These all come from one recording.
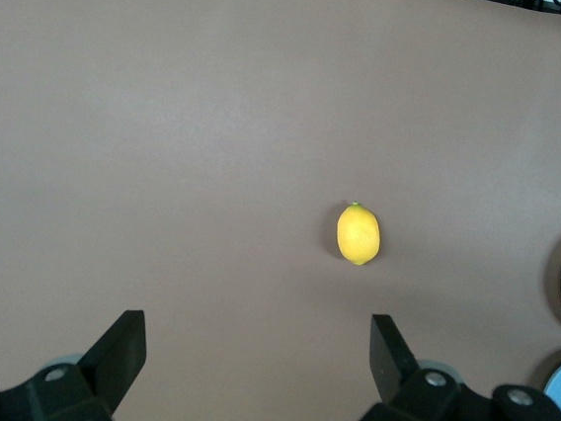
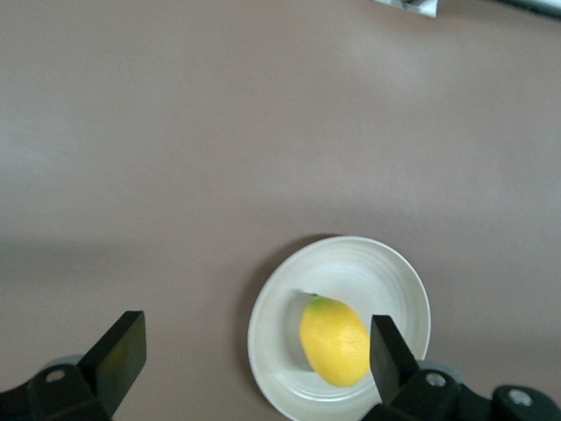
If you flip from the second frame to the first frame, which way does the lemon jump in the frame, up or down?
Up
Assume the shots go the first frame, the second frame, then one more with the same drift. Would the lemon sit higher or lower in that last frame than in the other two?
Lower
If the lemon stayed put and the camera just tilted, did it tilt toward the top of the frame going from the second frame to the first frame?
No
